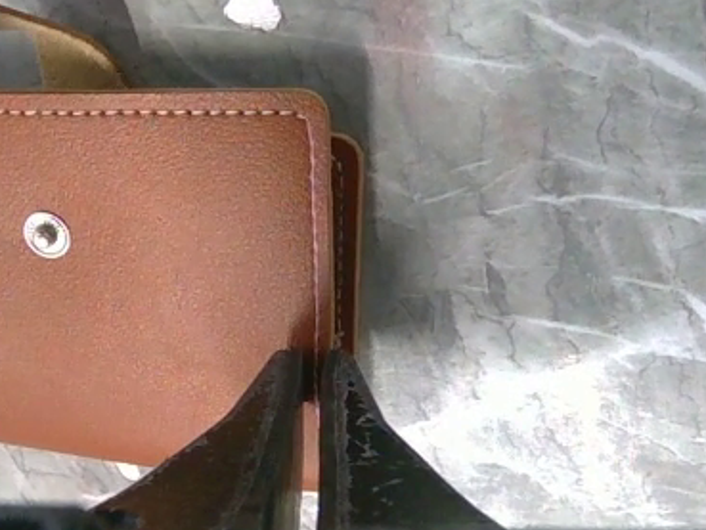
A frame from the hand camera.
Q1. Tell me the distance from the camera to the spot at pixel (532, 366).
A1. 15.4cm

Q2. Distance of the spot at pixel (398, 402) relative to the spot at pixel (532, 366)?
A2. 2.8cm

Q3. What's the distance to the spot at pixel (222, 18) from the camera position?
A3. 14.5cm

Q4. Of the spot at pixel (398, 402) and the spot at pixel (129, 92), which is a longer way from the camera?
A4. The spot at pixel (398, 402)

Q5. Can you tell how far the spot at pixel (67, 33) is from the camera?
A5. 14.9cm

